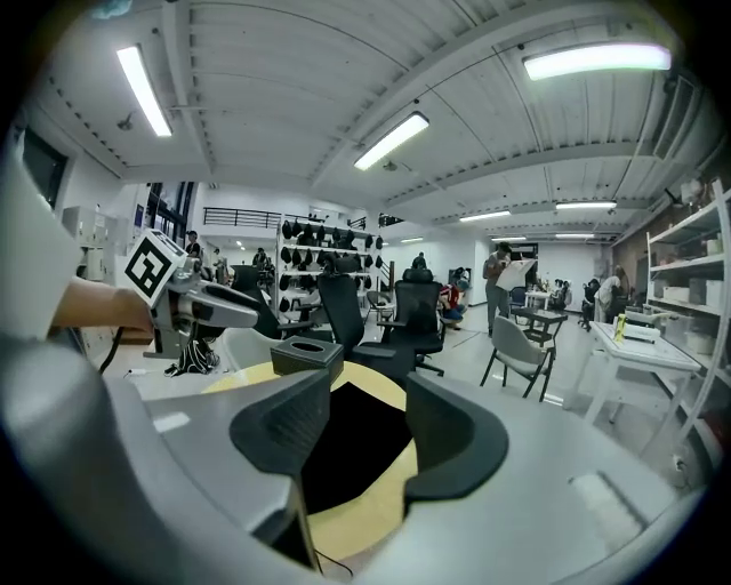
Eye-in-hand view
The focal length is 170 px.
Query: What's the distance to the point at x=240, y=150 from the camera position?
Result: ~186.3 centimetres.
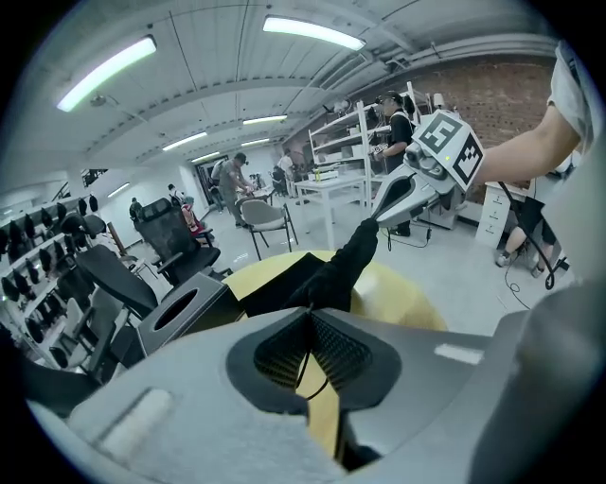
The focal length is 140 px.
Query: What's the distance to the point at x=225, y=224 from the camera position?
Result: ~369.7 centimetres.
